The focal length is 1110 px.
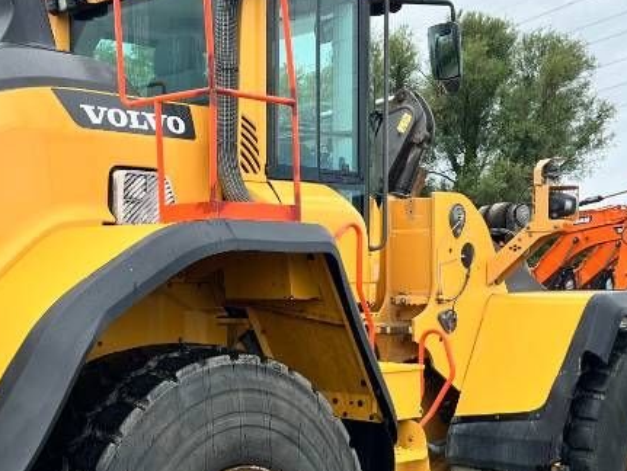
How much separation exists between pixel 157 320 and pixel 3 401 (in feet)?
3.41

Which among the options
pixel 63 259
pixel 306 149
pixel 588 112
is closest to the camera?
pixel 63 259

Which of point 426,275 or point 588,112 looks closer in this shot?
point 426,275

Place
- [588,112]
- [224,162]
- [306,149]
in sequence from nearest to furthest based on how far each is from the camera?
[224,162], [306,149], [588,112]

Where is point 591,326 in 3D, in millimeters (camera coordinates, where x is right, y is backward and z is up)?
(1248, -5255, -420)

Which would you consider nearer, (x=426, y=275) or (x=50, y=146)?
(x=50, y=146)

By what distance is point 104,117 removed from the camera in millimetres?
3607

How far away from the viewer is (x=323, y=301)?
156 inches

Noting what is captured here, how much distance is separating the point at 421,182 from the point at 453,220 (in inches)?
13.7

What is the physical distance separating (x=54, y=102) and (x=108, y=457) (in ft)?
3.74

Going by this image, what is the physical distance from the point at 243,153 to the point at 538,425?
1.86m

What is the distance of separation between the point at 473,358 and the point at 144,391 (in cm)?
260

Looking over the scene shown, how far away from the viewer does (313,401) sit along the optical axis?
3732 mm

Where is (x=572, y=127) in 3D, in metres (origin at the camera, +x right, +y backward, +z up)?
(7.51, -34.51, 3.13)

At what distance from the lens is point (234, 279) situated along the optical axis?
4.00 metres

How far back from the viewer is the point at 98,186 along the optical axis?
140 inches

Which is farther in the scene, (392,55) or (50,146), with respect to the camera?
(392,55)

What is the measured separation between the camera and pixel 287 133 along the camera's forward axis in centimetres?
459

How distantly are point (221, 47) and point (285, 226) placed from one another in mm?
677

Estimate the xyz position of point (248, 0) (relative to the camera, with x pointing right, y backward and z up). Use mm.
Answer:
(-256, -4336, 894)

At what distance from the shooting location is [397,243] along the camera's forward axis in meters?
5.39

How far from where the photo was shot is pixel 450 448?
5209 millimetres

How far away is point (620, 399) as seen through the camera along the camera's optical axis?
5.33 m
